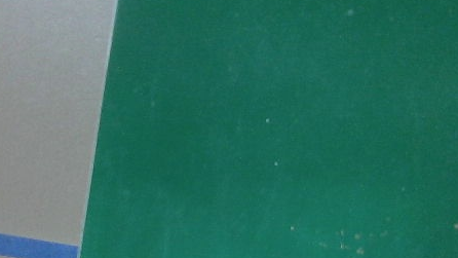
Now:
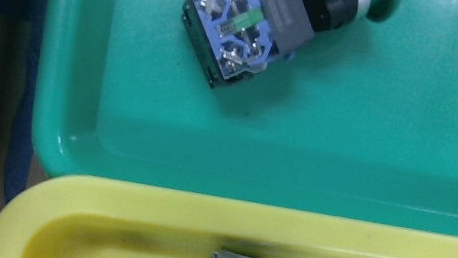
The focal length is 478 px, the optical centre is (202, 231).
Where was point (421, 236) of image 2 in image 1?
out of view
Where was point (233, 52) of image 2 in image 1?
out of view
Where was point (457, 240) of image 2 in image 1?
out of view
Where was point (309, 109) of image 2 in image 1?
out of view
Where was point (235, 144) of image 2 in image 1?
out of view
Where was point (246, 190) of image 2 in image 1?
out of view
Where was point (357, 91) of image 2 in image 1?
out of view
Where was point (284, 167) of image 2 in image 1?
out of view
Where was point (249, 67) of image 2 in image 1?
out of view
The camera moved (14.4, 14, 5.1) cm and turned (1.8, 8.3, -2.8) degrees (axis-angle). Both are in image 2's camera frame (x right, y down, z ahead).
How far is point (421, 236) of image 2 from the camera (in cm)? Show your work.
In image 1: out of view, so can't triangulate
Depth by eye ≈ 20.0 cm
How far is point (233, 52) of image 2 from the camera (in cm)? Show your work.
In image 1: out of view, so can't triangulate
Depth by eye ≈ 17.9 cm
